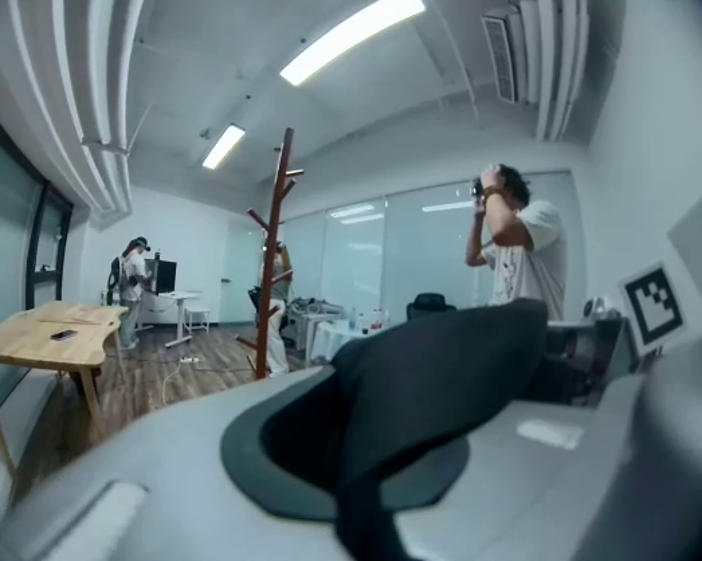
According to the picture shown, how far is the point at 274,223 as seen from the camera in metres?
0.638

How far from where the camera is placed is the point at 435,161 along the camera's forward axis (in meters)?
2.356

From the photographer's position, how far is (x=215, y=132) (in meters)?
2.393

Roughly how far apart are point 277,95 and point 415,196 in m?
2.263

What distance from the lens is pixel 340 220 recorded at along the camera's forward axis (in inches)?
125.23

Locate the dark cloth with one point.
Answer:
[439, 375]

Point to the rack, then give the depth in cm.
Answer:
(270, 257), 63.3 cm

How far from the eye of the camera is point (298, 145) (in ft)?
10.020

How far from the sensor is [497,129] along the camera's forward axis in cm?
186.4

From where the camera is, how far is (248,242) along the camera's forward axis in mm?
4363

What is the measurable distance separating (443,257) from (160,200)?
15.964 feet

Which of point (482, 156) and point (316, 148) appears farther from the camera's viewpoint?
point (316, 148)

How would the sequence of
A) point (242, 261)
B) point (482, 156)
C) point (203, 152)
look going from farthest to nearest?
point (242, 261), point (203, 152), point (482, 156)

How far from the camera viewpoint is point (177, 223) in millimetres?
3062

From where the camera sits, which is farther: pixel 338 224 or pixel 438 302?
pixel 338 224

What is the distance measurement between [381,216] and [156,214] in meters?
4.081

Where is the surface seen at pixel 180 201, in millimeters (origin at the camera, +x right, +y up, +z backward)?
(-3366, 1550, -3058)

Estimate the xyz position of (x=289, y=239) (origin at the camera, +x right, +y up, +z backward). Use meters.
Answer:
(-1.251, 0.834, -3.930)

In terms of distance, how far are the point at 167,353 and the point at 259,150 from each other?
3740 millimetres
